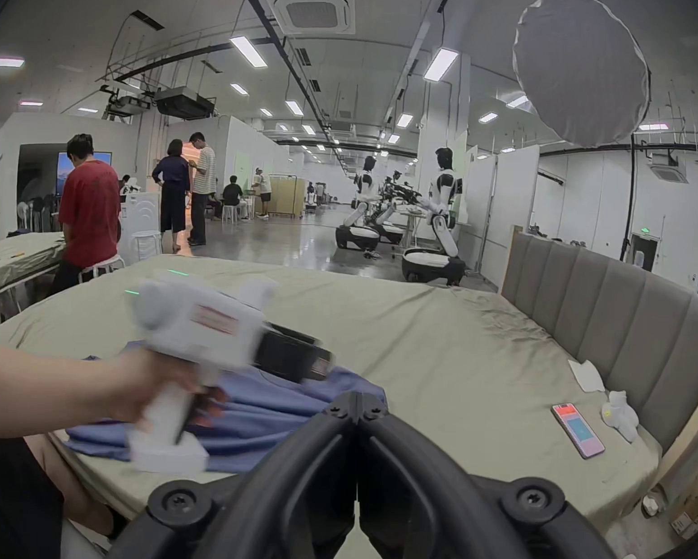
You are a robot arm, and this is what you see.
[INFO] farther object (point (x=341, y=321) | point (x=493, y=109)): Point (x=493, y=109).
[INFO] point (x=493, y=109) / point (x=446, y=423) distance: 9.72 m.
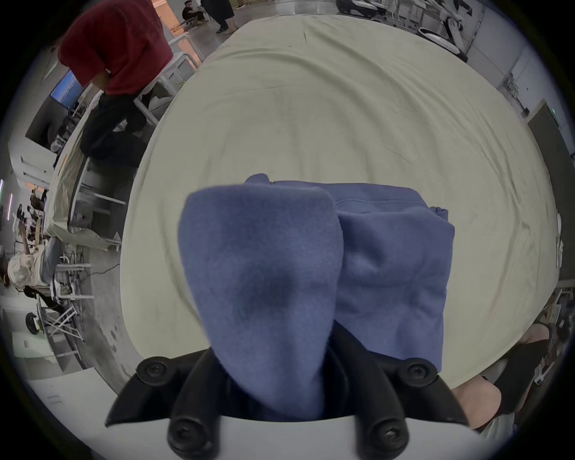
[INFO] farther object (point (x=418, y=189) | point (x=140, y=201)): Point (x=140, y=201).
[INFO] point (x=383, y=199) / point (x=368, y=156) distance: 0.06 m.
